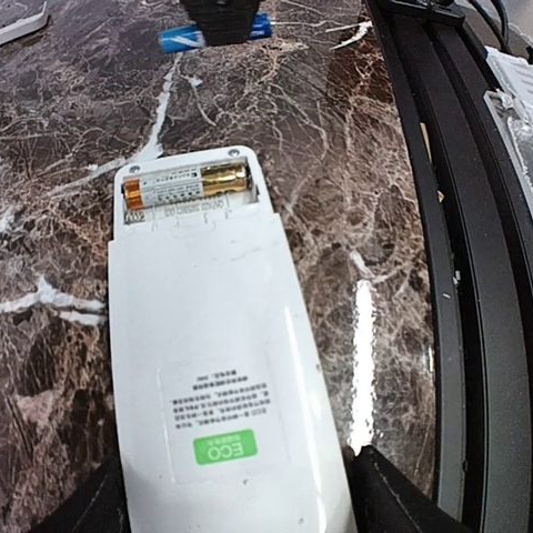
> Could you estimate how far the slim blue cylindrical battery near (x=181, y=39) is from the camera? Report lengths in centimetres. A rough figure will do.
roughly 12 centimetres
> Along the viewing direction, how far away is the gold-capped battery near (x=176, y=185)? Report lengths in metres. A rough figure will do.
roughly 0.13 metres
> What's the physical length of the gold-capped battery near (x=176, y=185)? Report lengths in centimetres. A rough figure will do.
roughly 4 centimetres
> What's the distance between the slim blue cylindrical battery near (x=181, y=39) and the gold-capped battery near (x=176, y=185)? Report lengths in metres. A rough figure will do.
roughly 0.06 metres
